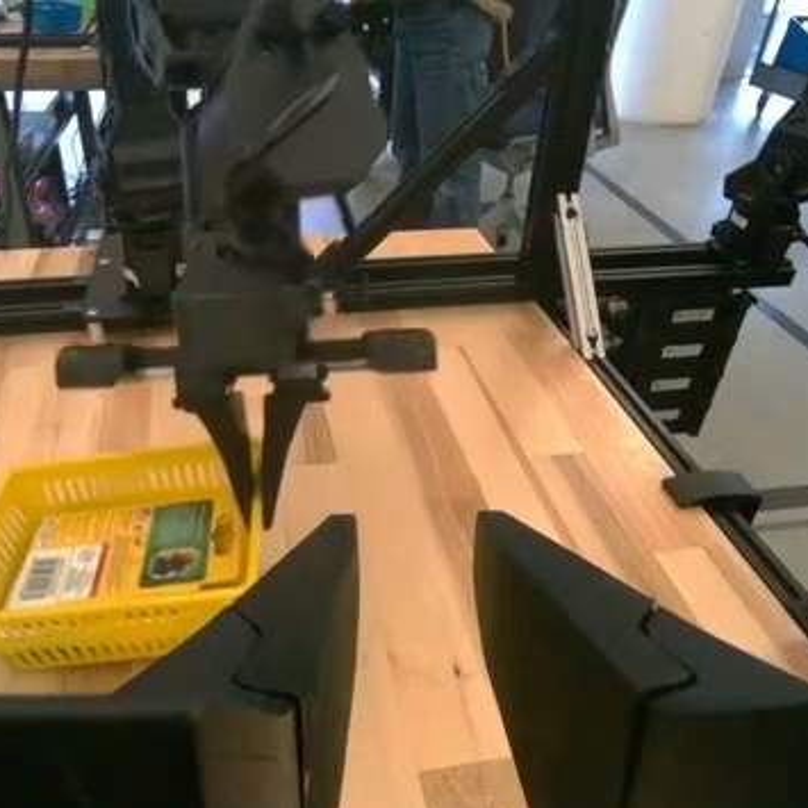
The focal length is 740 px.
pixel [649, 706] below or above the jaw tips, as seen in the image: below
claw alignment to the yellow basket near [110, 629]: 13 cm to the left, then 16 cm down
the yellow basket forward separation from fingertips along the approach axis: 20 cm
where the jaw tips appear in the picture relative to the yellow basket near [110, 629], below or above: above
